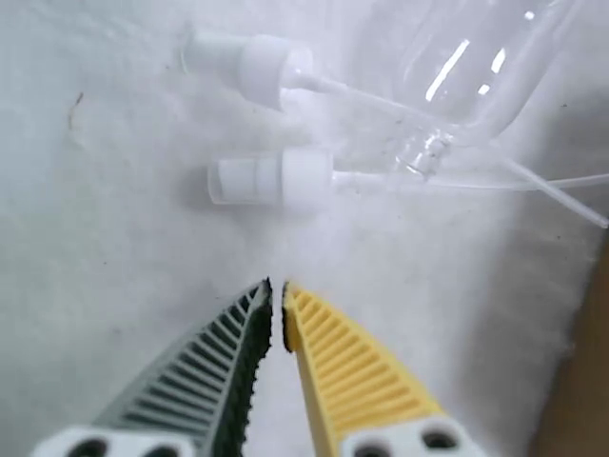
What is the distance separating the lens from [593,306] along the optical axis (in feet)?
0.480

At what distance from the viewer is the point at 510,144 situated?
0.155 metres

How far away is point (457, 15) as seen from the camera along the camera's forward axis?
0.154 metres

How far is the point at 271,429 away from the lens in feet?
0.506

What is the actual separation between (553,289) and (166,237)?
13.9 cm

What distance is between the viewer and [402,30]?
0.154 metres

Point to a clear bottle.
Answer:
(476, 57)

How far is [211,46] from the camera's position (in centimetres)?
15.3

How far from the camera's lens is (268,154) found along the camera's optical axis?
149mm

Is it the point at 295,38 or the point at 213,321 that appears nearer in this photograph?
the point at 213,321

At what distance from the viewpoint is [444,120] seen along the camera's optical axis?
0.153 metres

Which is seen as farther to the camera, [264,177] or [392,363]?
[264,177]

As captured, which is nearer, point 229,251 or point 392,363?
point 392,363

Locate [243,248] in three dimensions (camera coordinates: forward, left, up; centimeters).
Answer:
(15.4, 1.9, -0.9)

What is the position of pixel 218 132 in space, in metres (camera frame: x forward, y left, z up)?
(0.154, 0.028, 0.032)

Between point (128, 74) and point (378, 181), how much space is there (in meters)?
0.096

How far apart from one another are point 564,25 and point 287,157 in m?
0.112
